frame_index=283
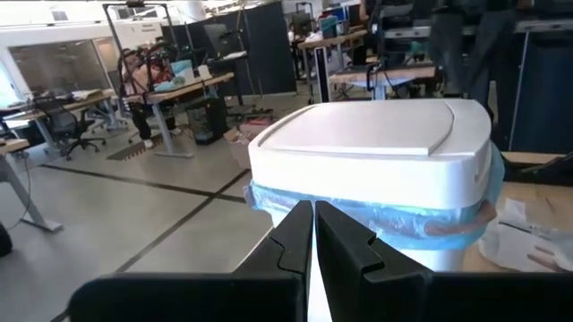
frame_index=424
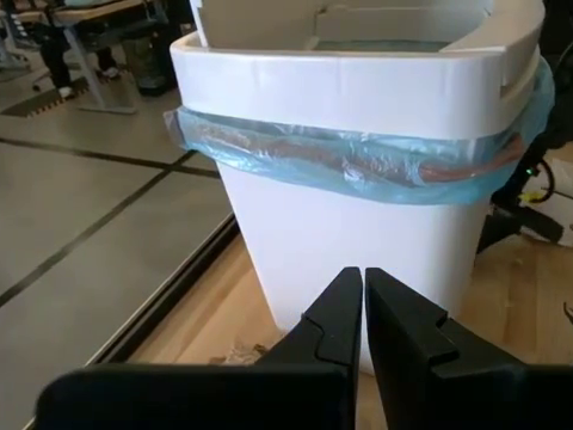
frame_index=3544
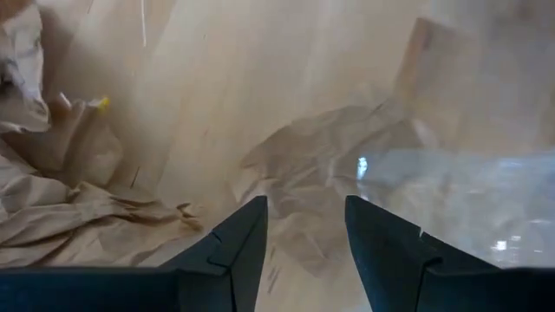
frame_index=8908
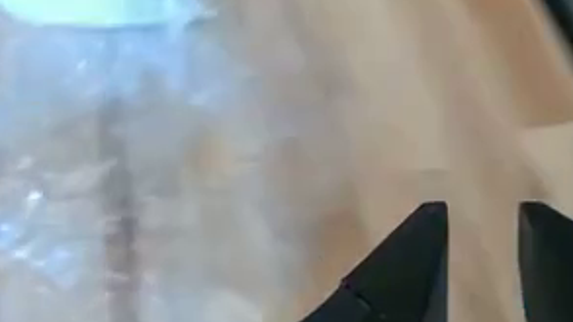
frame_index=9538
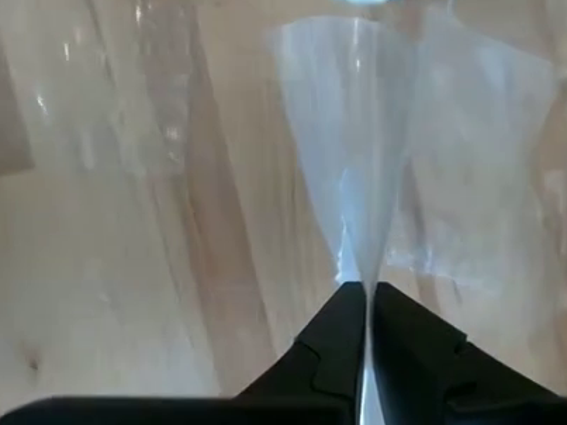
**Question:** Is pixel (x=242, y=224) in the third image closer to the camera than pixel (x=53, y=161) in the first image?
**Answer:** Yes.

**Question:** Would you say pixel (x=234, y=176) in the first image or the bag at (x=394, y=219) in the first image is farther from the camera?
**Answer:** pixel (x=234, y=176) in the first image

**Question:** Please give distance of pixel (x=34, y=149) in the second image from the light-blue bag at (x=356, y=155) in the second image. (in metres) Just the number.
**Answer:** 3.51

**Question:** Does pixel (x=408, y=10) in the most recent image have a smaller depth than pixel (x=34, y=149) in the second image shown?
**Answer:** Yes.

